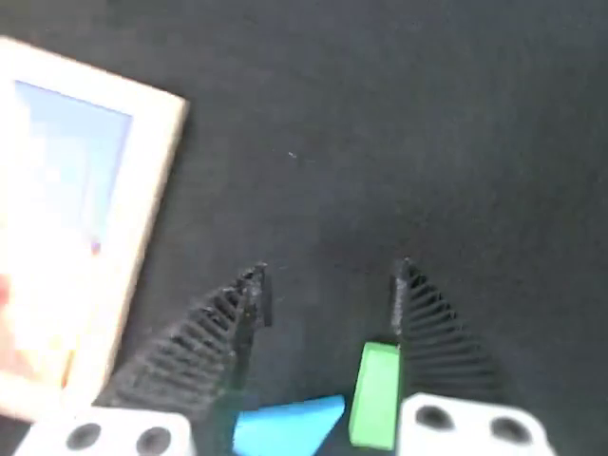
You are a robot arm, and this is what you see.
[request] If I'm looking through this camera, how far away is the spot at pixel (263, 239)? Reply in plain English.
[reply] From the viewpoint of this photo, the spot at pixel (263, 239) is 15.7 centimetres away.
[request] If I'm looking through this camera, how far away is the spot at pixel (602, 87)? Reply in plain English.
[reply] From the viewpoint of this photo, the spot at pixel (602, 87) is 15.3 centimetres away.
[request] If I'm looking through this camera, how far away is the spot at pixel (474, 166)? Reply in plain English.
[reply] From the viewpoint of this photo, the spot at pixel (474, 166) is 15.5 centimetres away.
[request] If I'm looking through this camera, how far away is the spot at pixel (354, 327)? Reply in plain English.
[reply] From the viewpoint of this photo, the spot at pixel (354, 327) is 16.0 centimetres away.
[request] If I'm looking through this camera, how far away is the spot at pixel (33, 285)? Reply in plain English.
[reply] From the viewpoint of this photo, the spot at pixel (33, 285) is 15.1 centimetres away.
[request] If I'm looking through this camera, how far away is the spot at pixel (462, 443)? Reply in plain English.
[reply] From the viewpoint of this photo, the spot at pixel (462, 443) is 7.0 centimetres away.
[request] From this vantage point, how far off is the spot at pixel (149, 371)? Reply in plain English.
[reply] The spot at pixel (149, 371) sits 8.8 centimetres from the camera.
